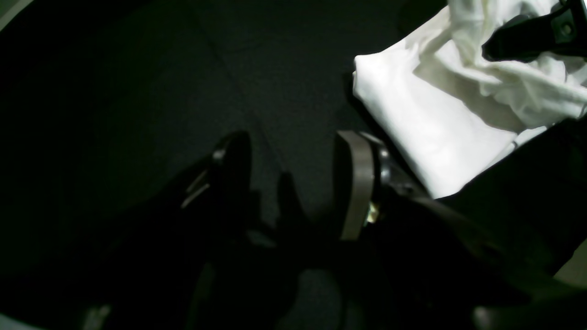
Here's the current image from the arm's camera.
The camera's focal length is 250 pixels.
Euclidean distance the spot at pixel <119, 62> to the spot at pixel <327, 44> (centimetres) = 29
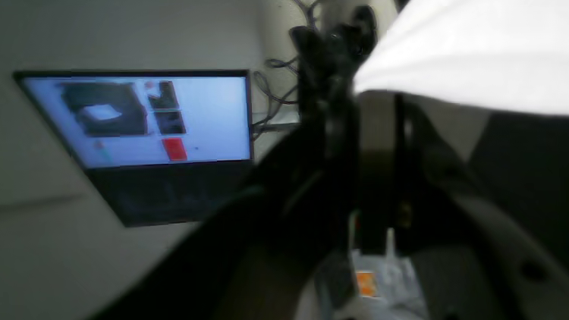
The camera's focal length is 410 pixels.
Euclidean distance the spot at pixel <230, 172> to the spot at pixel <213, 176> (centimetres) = 4
